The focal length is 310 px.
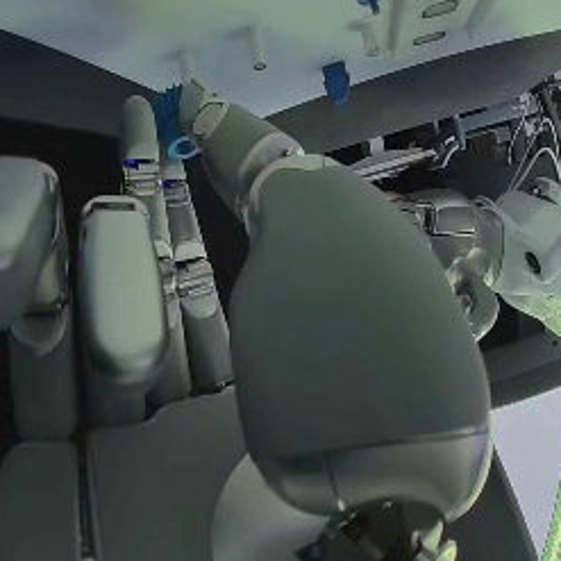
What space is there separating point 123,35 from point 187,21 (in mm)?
32

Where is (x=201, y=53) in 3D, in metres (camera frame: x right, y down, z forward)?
(-0.044, -0.103, 0.149)

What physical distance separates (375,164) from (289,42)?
4.774ft

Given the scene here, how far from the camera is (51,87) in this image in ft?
0.447

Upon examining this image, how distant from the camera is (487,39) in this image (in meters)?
0.196

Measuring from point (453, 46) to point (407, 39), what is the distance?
65mm

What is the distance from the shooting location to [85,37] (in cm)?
10.0

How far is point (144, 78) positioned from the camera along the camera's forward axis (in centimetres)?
15.4

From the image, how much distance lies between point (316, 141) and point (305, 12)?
1.218ft

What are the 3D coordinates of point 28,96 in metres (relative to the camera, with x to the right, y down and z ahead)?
(-0.157, -0.087, 0.133)

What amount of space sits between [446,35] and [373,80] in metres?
0.098

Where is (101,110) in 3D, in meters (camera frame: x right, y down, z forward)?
(-0.133, -0.099, 0.185)

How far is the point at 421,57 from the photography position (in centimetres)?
21.6

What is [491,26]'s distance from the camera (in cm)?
16.6

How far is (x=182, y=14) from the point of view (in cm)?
11.2

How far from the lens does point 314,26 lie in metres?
0.153

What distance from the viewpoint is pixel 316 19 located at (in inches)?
5.73

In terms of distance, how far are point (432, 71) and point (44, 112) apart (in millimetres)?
362
